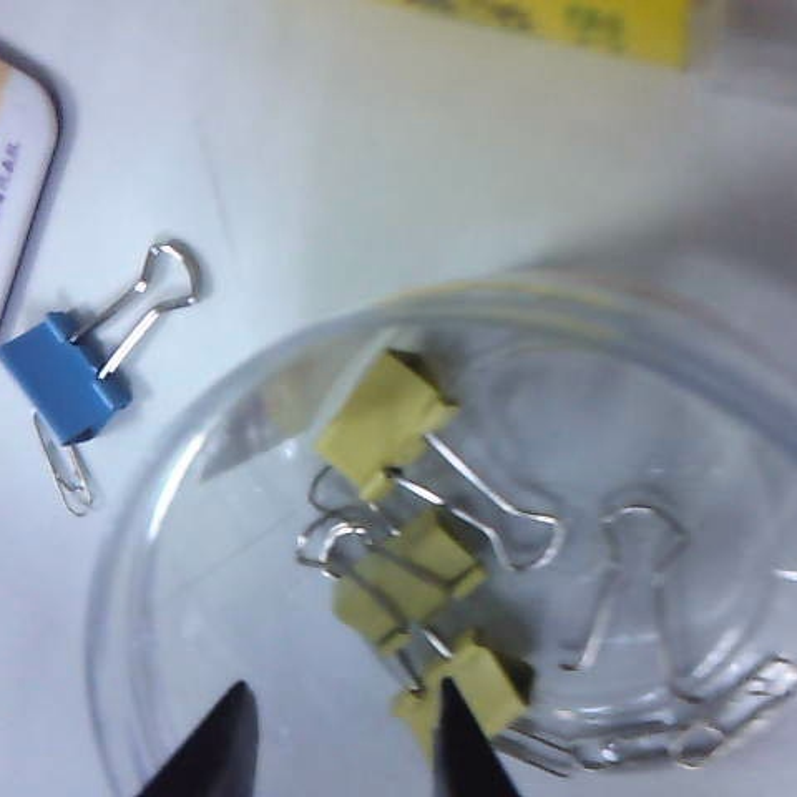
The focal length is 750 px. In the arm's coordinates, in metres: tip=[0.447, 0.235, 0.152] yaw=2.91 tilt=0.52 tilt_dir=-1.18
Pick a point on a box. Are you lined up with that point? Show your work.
Box: at (213, 498)
Spot straight below the gripper: (459, 562)
Gap right in the image ≈ -0.059 m
Gap up in the image ≈ 0.003 m
Image right, in the arm's axes = (cos(yaw), sin(yaw)) = (cos(2.91), sin(2.91)) = (-0.973, 0.230)
Image up, in the arm's axes = (-sin(yaw), cos(yaw)) = (-0.230, -0.973)
Move = gap right × image right + gap up × image up = -0.059 × (-0.973, 0.230) + 0.003 × (-0.230, -0.973) = (0.057, -0.016) m
New position = tip + move = (0.447, 0.235) + (0.057, -0.016) = (0.504, 0.219) m
Distance to move = √(0.057² + (-0.016)²) = 0.059 m
Lined up (within 0.02 m)? 0.059 ≥ 0.02, so no
